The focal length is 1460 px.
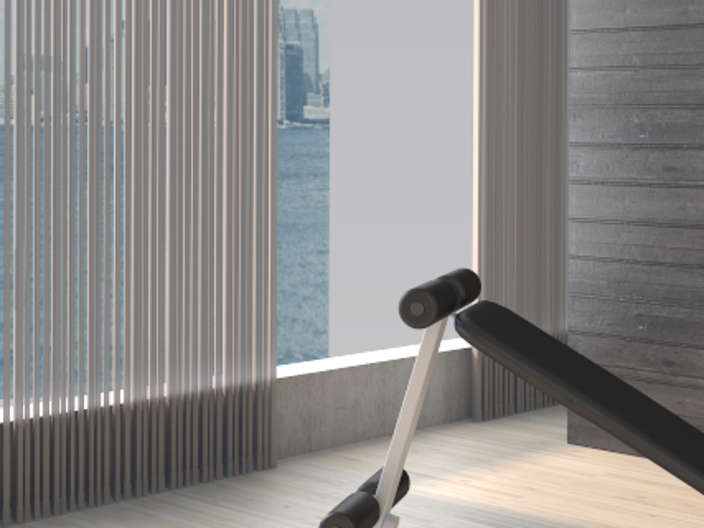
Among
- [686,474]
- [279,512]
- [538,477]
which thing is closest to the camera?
[686,474]

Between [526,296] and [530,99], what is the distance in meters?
0.74

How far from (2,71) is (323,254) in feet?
27.0

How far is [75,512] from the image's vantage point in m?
4.21

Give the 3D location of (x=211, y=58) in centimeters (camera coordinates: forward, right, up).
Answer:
(441, -42, 61)

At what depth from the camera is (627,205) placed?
4.70m

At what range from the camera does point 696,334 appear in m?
4.54

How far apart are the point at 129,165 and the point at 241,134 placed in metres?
0.43

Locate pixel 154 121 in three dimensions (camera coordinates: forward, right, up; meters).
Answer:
(4.29, -0.57, 0.41)

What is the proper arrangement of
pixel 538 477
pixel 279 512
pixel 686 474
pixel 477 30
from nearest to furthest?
pixel 686 474, pixel 279 512, pixel 538 477, pixel 477 30

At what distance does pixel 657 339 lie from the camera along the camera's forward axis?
15.3 feet

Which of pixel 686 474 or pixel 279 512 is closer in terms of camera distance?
pixel 686 474

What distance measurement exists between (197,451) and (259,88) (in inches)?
43.6

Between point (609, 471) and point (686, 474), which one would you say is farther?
point (609, 471)

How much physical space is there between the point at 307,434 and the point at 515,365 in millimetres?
2072

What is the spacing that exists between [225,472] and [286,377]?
38cm

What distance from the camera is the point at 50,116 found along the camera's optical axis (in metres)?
4.06

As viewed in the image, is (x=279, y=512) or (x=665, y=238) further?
(x=665, y=238)

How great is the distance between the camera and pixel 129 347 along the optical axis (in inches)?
169

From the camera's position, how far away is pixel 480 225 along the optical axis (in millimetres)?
5267

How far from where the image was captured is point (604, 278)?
479cm

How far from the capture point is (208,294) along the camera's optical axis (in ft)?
14.8

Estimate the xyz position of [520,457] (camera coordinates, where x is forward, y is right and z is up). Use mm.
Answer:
(4760, 545, -625)
